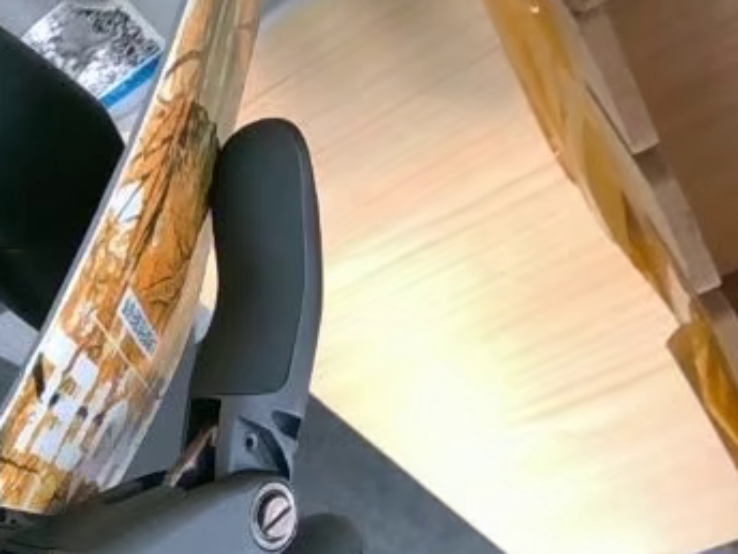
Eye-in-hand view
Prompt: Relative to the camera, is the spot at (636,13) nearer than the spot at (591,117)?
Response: no

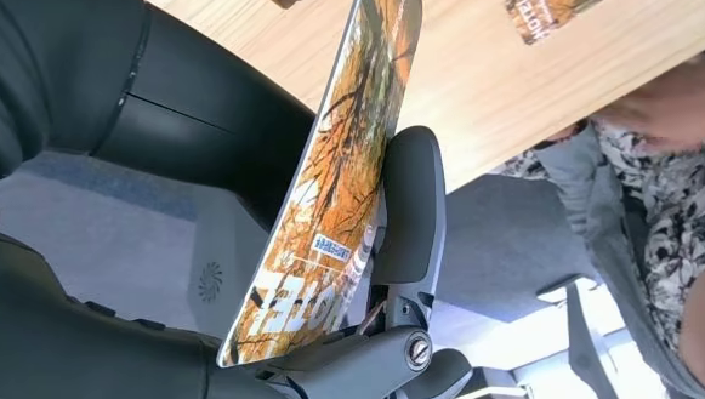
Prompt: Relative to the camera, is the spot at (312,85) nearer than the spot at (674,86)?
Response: yes

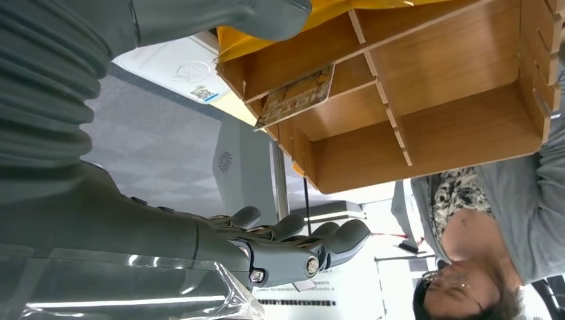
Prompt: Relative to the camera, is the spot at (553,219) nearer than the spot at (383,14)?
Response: no

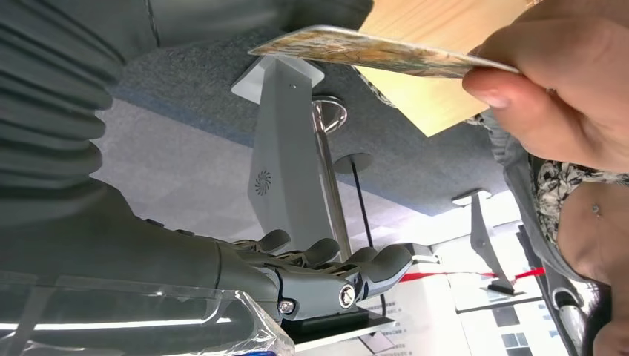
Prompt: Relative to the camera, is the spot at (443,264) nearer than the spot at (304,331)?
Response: no

